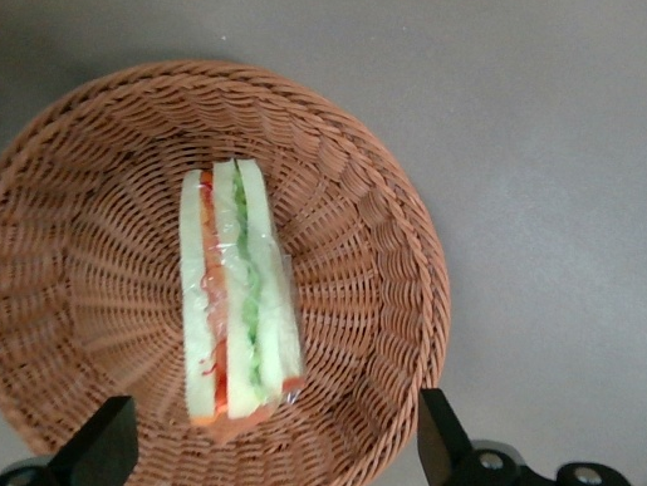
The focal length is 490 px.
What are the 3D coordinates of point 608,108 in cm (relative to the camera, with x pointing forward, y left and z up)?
(30.3, -18.5, 8.7)

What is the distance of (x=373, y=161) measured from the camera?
0.878 feet

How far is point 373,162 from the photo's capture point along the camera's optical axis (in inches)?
10.52

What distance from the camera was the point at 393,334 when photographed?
0.315 m

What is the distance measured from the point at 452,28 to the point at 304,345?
229 mm

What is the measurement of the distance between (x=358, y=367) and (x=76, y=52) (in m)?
0.282

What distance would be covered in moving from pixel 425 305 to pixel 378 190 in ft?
0.233

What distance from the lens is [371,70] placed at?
1.019ft

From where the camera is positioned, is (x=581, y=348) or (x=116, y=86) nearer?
(x=116, y=86)

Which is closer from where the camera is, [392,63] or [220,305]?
[220,305]

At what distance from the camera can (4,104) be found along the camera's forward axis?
334mm

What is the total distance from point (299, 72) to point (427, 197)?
0.385 feet

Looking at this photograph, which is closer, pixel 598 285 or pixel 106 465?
pixel 106 465

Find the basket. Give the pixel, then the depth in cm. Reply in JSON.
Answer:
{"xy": [55, 240], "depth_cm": 32.9}

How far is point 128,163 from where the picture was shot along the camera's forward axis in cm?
32.3

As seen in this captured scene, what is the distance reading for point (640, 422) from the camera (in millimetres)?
342

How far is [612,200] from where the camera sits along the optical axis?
1.030 ft

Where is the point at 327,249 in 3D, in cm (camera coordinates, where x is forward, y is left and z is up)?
(32.0, -0.3, -0.4)
